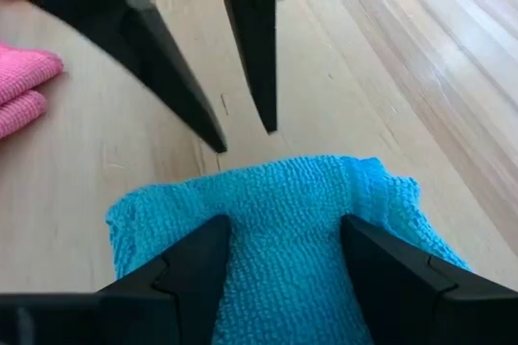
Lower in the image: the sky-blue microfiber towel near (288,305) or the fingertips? The sky-blue microfiber towel near (288,305)
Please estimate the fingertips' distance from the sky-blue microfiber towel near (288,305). 2.5 centimetres
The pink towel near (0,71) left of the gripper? Yes
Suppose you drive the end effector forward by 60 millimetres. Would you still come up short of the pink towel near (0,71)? No
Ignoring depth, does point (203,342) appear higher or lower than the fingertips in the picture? Lower
